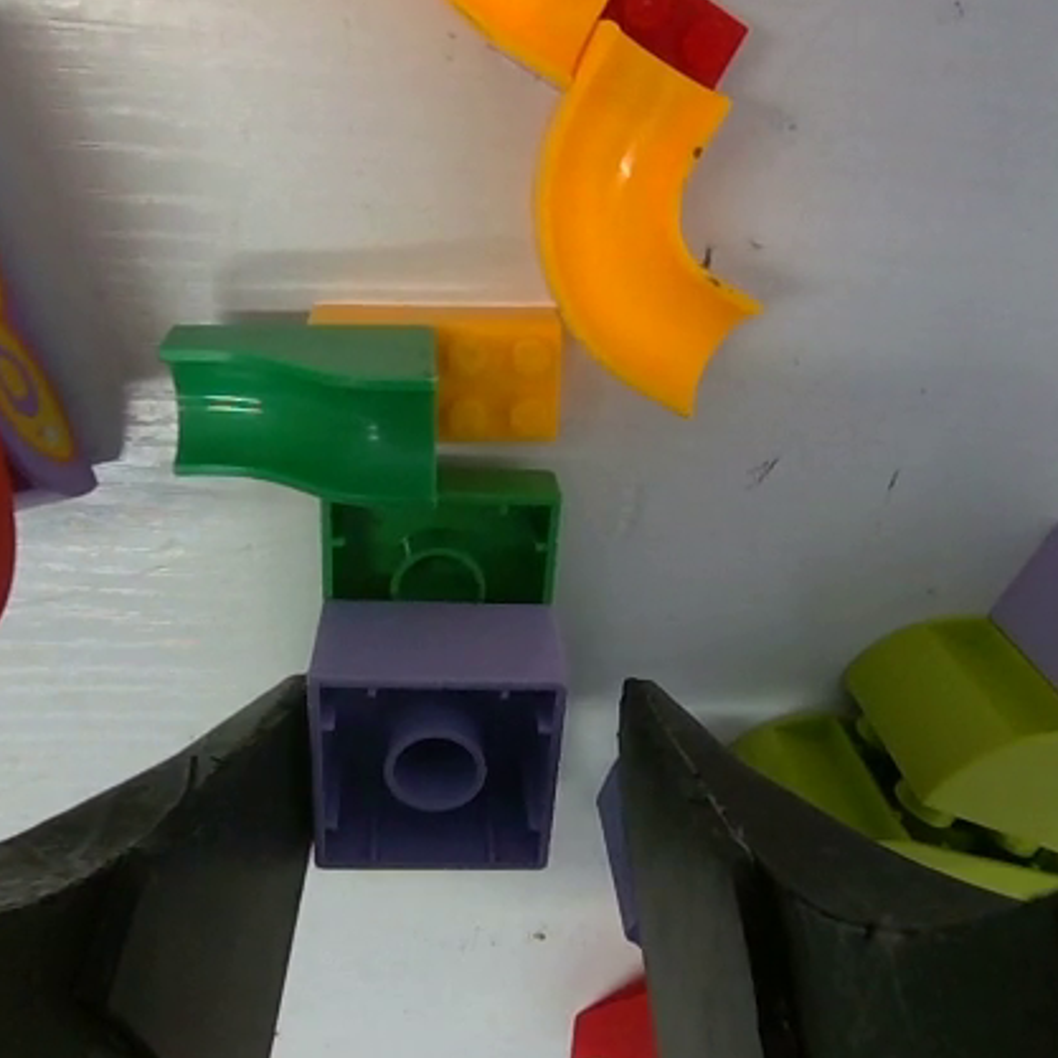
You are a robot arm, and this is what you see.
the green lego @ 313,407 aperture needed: 1.9 cm
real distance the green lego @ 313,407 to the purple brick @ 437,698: 4.1 cm
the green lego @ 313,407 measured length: 3.1 cm
